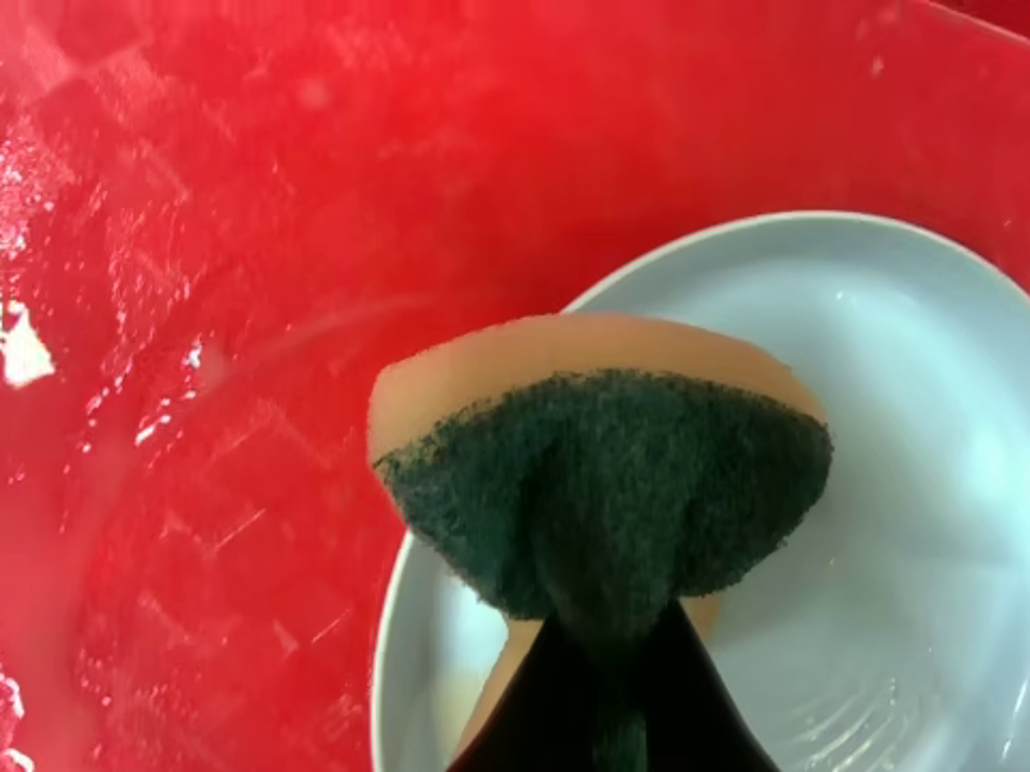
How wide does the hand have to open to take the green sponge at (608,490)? 3.8 centimeters
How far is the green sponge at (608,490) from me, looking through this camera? 7.6 centimeters
